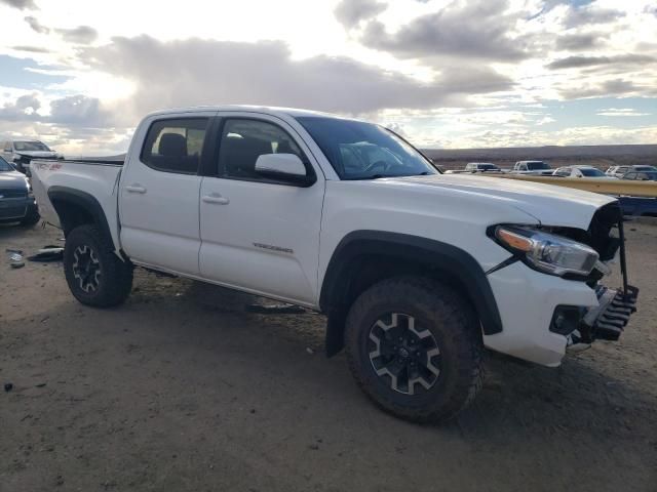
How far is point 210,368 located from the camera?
4121 mm

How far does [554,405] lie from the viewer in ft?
12.1

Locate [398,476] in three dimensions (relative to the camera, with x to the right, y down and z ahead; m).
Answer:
(0.37, 1.22, 2.84)

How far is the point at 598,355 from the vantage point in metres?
4.53

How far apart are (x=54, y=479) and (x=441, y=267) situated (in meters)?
2.35

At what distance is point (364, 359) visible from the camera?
347 cm

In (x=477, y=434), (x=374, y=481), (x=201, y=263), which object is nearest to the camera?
(x=374, y=481)

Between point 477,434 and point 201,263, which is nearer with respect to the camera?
point 477,434

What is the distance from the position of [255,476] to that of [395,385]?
1046mm

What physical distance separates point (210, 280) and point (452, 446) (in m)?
2.27

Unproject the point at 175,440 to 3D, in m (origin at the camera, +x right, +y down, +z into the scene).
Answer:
(-0.89, 1.13, 3.10)

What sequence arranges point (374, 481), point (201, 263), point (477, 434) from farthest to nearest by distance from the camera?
point (201, 263) > point (477, 434) > point (374, 481)

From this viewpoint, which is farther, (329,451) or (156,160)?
(156,160)

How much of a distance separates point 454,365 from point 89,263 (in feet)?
12.8

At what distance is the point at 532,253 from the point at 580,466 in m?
1.22

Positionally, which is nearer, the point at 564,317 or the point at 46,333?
the point at 564,317

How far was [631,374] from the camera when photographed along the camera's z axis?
13.6 ft

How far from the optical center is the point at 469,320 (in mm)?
3154

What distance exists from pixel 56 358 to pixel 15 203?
24.2 ft

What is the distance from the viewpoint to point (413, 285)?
3.27 metres

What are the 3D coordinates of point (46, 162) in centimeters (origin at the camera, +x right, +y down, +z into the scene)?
(-301, -89, 572)

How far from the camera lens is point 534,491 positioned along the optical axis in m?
2.74

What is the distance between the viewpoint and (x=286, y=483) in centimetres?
276
